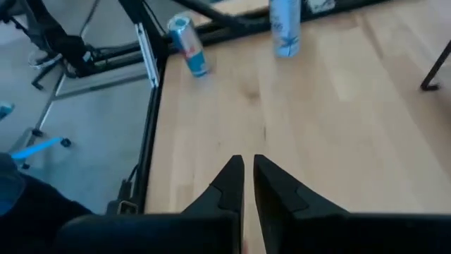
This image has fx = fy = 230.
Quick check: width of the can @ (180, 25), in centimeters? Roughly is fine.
roughly 5 cm
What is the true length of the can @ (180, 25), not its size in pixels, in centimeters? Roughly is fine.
I'd put the can @ (180, 25) at 14 cm.
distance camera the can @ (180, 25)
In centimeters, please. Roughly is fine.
About 45 cm from the camera.
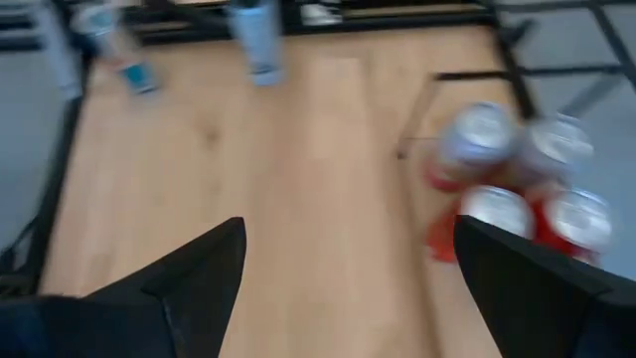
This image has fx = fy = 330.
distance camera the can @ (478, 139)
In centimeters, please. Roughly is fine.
About 31 cm from the camera.
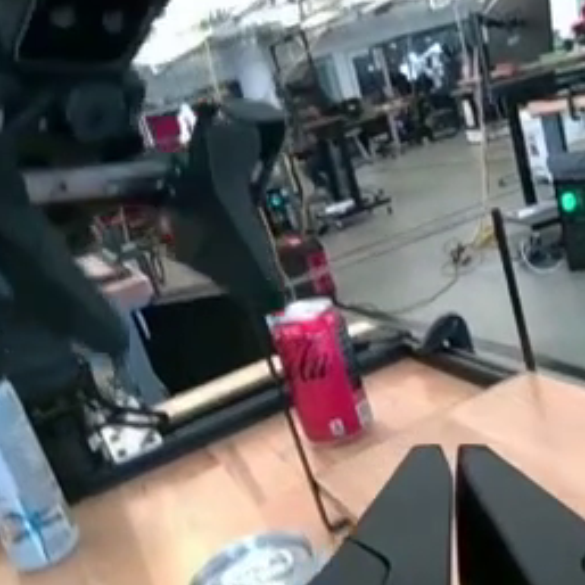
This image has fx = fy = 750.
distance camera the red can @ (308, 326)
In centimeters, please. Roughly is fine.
About 63 cm from the camera.
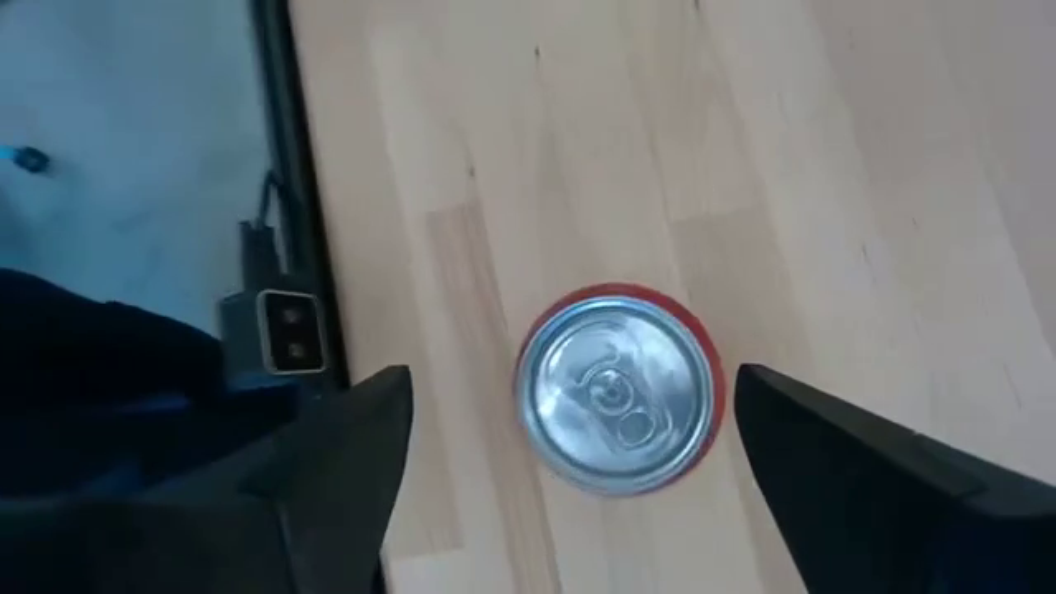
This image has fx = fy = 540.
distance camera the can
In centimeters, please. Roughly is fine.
About 15 cm from the camera.
